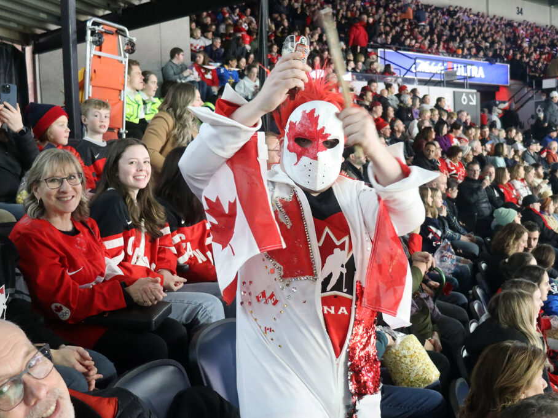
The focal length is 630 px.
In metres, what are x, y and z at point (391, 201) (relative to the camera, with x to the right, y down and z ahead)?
(0.32, -0.02, 1.81)

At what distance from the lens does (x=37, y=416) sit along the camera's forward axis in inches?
57.1

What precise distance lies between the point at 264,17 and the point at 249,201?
181 inches

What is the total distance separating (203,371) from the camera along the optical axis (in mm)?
2400

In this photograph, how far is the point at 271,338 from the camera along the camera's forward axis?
1.92 metres

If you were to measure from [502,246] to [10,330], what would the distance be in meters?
5.03

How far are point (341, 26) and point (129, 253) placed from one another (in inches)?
531

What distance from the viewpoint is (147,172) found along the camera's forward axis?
3.28 metres

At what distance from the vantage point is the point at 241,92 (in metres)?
8.54

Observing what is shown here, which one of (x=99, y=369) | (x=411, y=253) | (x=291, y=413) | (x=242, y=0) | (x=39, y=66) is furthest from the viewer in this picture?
(x=39, y=66)

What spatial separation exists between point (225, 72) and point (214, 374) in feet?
25.1

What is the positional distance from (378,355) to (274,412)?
1514 mm

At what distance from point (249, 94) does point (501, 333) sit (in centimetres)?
586

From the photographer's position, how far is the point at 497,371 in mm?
2540

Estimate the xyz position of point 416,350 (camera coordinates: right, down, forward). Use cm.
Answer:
(75, 77, 341)

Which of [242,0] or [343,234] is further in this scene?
[242,0]

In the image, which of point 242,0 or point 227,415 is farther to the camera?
point 242,0

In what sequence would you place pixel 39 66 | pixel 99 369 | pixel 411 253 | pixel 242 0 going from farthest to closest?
pixel 39 66, pixel 242 0, pixel 411 253, pixel 99 369

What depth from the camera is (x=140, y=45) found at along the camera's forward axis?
8618 mm

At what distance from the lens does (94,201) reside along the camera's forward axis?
10.5 feet

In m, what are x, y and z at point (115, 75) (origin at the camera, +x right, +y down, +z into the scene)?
(-1.53, -1.26, 5.88)

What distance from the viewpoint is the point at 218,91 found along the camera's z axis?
29.6 feet
